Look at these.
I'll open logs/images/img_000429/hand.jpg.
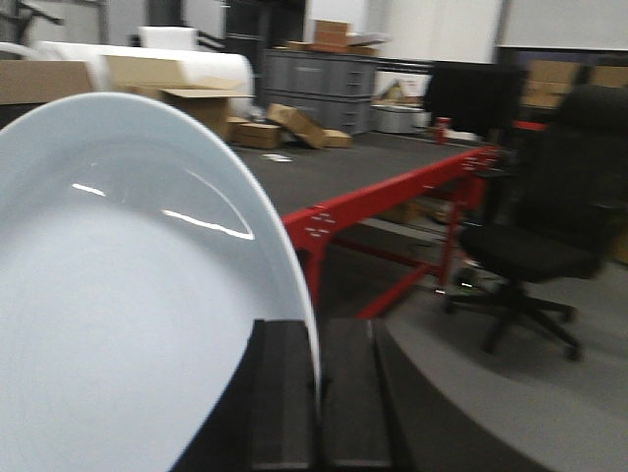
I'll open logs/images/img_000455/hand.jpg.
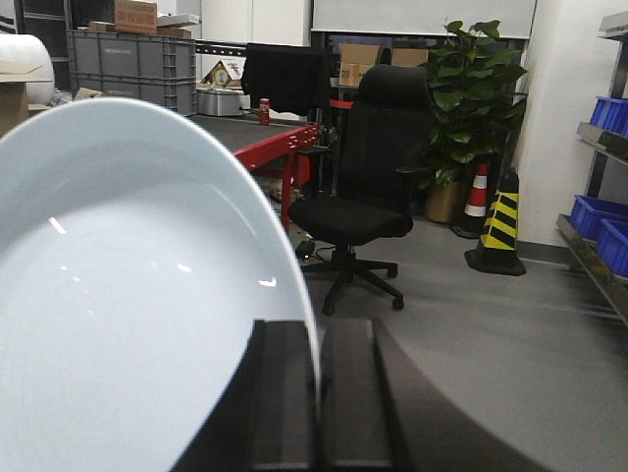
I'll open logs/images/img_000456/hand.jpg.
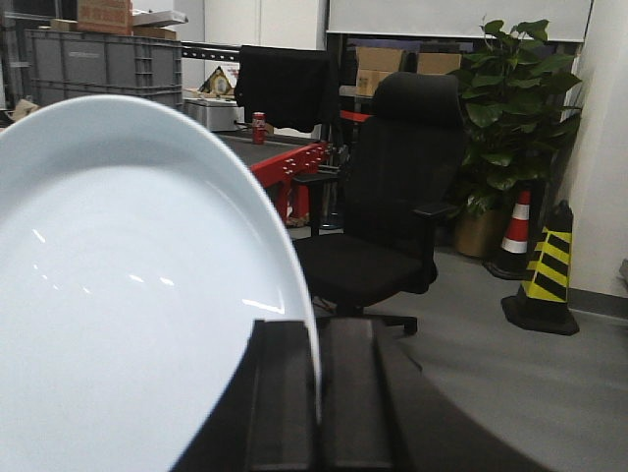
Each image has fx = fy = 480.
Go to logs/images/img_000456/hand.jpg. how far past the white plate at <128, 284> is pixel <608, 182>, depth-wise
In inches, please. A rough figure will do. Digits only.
81
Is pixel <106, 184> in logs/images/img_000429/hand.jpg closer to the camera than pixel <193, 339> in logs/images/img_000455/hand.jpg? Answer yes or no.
no
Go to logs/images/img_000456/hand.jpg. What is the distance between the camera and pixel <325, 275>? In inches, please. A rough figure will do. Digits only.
67
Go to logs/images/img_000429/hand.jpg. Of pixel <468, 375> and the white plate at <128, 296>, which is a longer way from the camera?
pixel <468, 375>
